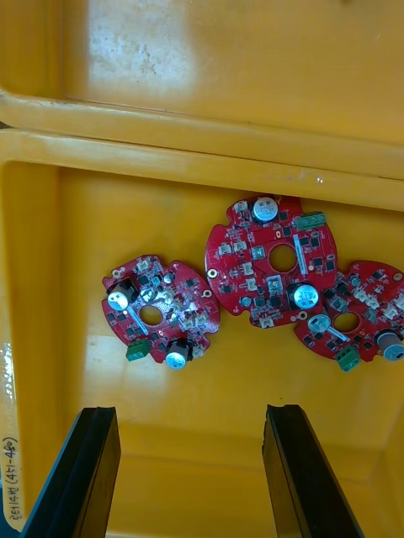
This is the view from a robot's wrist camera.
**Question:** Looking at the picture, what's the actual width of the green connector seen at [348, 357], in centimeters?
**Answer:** 1.8 centimeters

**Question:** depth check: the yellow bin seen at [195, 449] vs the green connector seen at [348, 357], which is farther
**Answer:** The yellow bin

